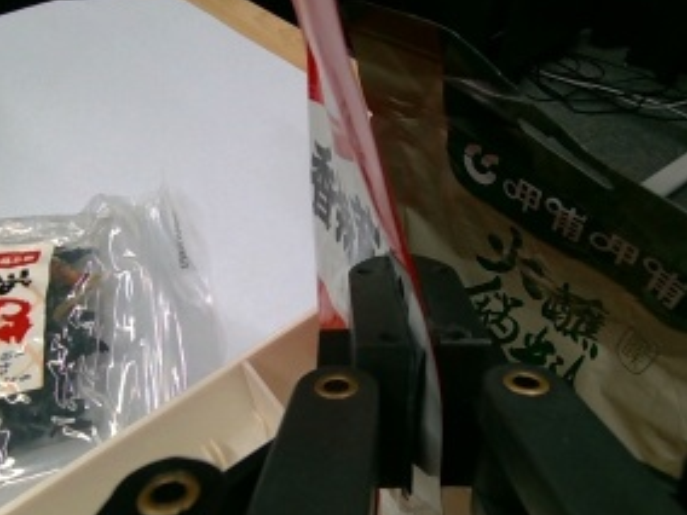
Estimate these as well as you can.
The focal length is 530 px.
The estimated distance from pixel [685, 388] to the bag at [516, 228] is 5.4cm.
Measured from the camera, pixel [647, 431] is 12.7cm away.
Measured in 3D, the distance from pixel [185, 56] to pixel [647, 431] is 48.2cm.
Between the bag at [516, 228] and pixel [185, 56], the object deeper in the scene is pixel [185, 56].
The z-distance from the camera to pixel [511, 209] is 13.5cm.
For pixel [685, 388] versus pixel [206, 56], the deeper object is pixel [206, 56].
